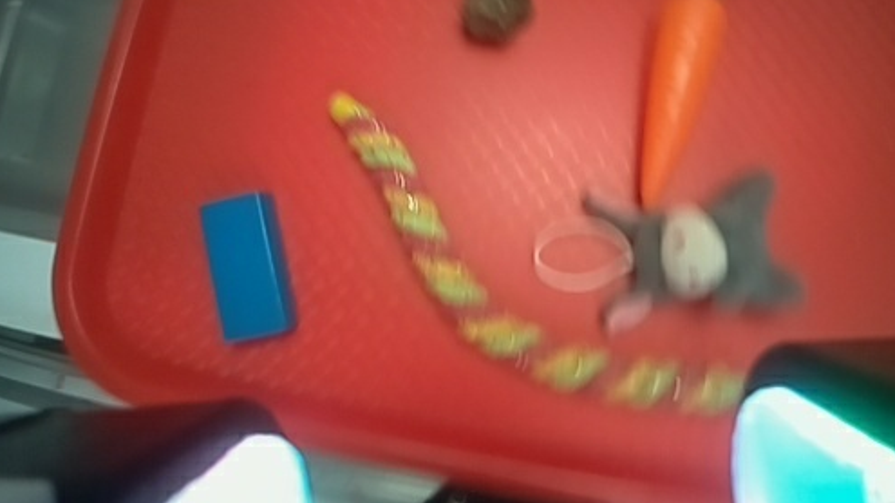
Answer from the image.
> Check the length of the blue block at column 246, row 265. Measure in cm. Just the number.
6.3
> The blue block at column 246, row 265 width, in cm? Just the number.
3.4
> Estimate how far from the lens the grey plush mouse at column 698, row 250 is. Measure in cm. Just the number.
25.7
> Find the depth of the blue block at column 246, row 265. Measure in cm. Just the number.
25.9
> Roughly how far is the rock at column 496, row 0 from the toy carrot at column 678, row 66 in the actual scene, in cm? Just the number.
8.8
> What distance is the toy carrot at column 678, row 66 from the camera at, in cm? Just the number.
26.7
